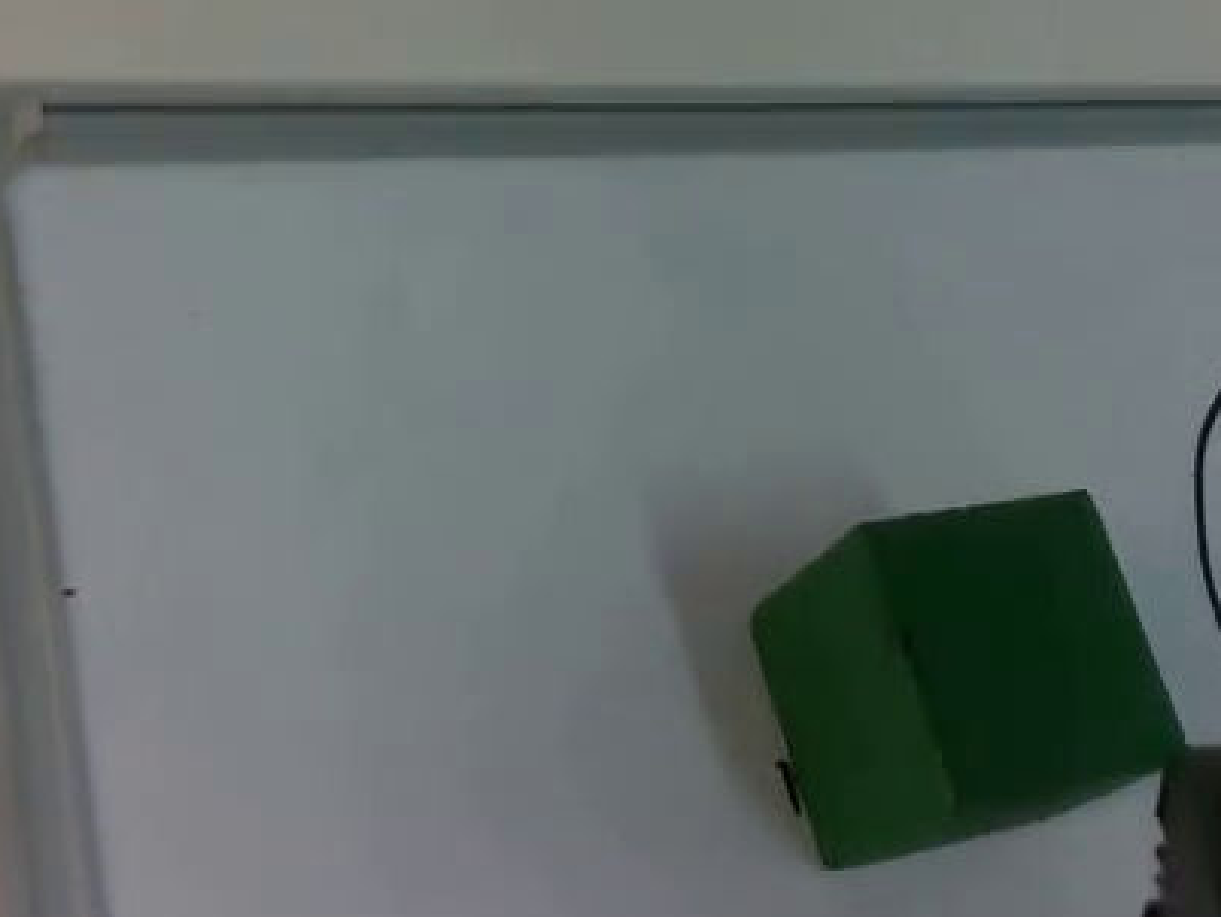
range to the green cube: 29.9 cm
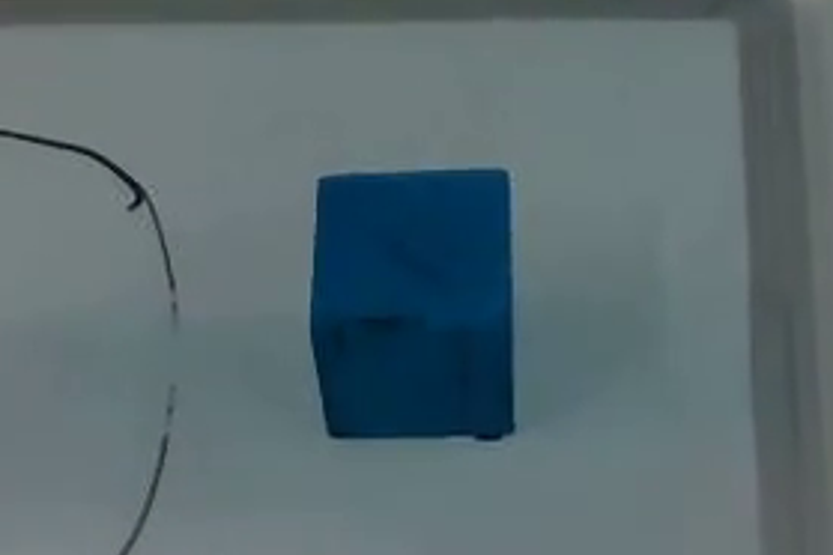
range to the blue cube: 43.6 cm
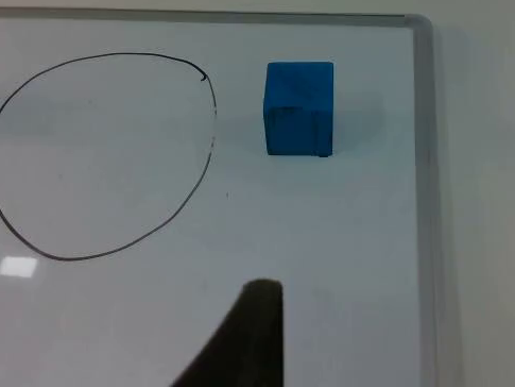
range to the blue cube: 44.7 cm
